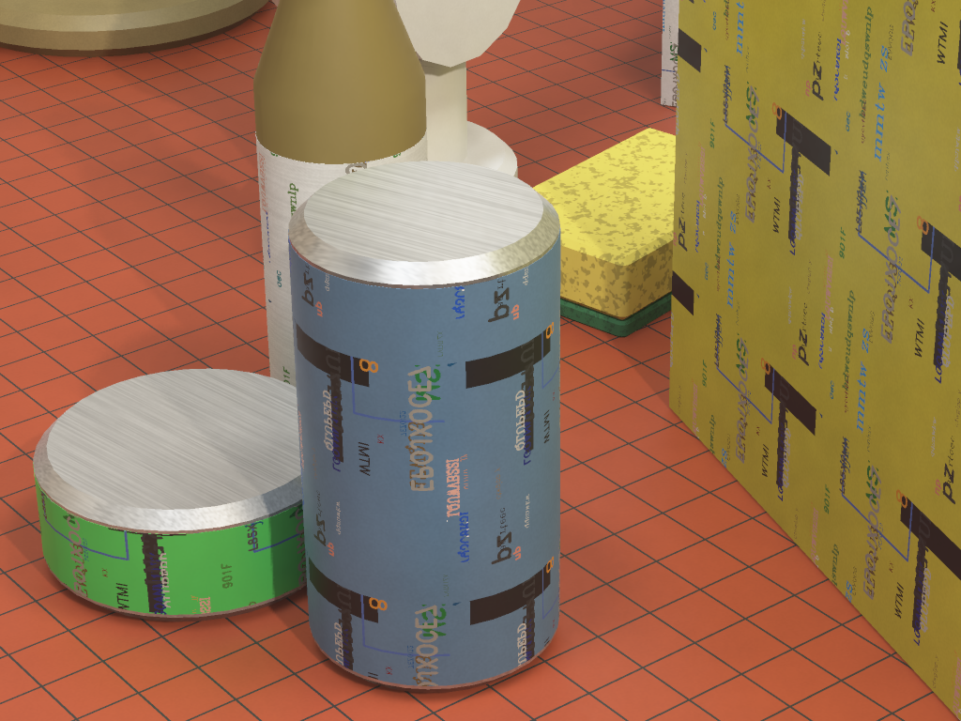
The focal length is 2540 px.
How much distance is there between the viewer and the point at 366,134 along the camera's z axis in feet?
2.31

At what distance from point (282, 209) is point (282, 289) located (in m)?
0.03

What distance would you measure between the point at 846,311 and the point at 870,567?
6.9 centimetres

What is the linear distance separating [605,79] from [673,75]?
0.04 m

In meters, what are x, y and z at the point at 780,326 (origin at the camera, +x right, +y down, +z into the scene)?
(0.081, -0.009, 0.688)

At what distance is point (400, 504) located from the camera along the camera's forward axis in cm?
61.5

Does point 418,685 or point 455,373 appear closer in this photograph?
point 455,373

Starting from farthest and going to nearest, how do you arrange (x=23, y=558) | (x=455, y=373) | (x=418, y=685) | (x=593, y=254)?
(x=593, y=254) > (x=23, y=558) > (x=418, y=685) > (x=455, y=373)

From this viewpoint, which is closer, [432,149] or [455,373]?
[455,373]

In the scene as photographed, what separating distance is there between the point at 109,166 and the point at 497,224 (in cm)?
36.6

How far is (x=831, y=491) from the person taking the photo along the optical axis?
2.219ft

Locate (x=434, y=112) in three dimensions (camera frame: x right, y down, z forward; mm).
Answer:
(-15, -81, 831)

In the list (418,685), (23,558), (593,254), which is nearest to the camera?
(418,685)

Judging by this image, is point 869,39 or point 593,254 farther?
point 593,254

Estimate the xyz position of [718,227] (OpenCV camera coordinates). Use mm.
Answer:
(67, -37, 715)

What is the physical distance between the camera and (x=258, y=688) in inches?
25.53

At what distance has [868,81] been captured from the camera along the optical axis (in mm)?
615

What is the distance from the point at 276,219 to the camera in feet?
2.38

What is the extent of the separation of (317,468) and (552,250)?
0.08m

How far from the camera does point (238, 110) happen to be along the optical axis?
3.236 ft

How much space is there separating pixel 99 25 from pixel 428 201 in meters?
0.45

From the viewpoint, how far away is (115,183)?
3.041 ft

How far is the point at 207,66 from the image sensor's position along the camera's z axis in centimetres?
102.8
